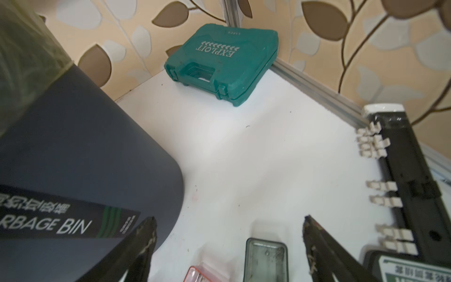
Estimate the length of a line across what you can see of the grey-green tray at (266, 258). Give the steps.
Real span ≈ 5.3 cm
Opposite edges: (245, 259), (287, 259)
Span in pixels = 287 − 245 = 42 px
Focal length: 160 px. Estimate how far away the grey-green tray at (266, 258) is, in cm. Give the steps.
Depth = focal length × real span ÷ span in pixels = 160 × 5.3 ÷ 42 = 20.2 cm
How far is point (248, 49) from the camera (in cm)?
34.8
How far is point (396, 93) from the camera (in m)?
0.25
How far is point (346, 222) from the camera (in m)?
0.20
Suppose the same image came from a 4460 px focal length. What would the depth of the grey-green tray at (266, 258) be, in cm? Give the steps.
Depth = focal length × real span ÷ span in pixels = 4460 × 5.3 ÷ 42 = 562.8 cm
